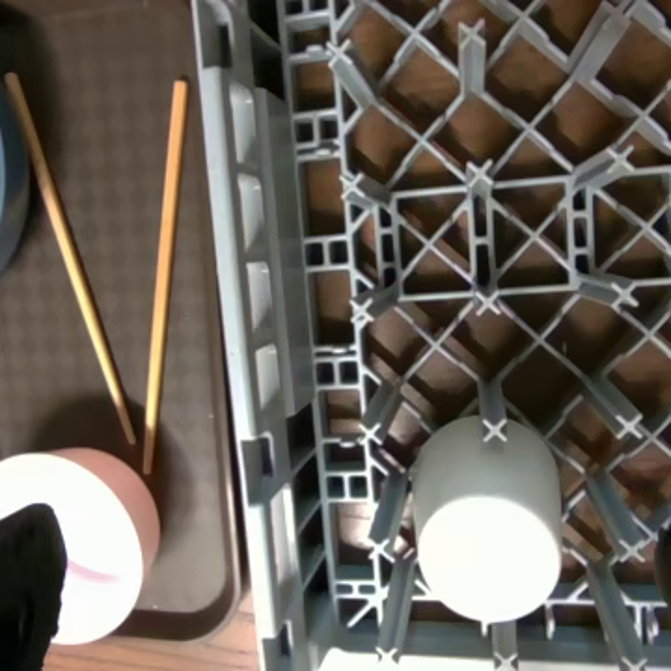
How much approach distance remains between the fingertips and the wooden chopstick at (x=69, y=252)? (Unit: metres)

0.292

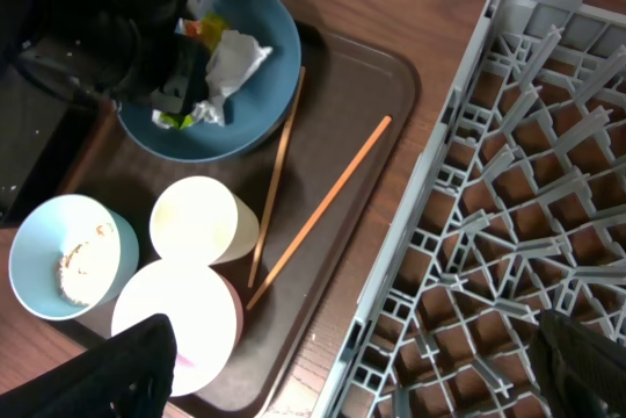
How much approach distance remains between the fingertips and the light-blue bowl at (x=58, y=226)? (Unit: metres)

0.272

